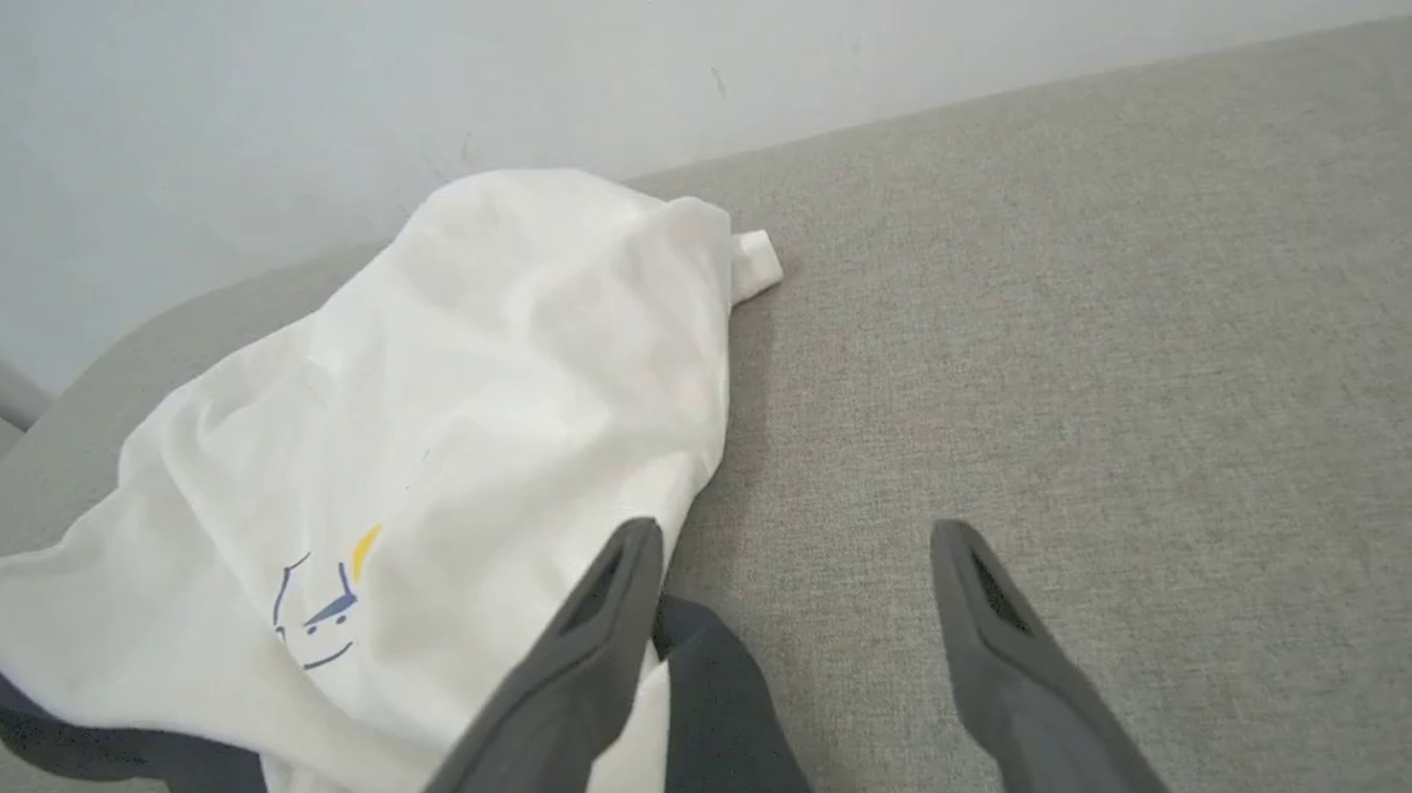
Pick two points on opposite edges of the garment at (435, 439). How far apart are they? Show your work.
Actual span: about 22.5 cm
Edges: (151, 731), (667, 202)
Apparent span = sqrt((667 - 151)^2 + (731 - 202)^2) = 739 px
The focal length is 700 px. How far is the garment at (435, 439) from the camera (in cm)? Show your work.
Depth = focal length * actual span / apparent span = 700 * 22.5 / 739 = 21.3 cm
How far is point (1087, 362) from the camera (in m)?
0.223
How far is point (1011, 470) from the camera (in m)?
0.204
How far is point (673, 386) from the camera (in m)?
0.221
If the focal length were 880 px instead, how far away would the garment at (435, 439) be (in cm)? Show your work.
Depth = focal length * actual span / apparent span = 880 * 22.5 / 739 = 26.8 cm
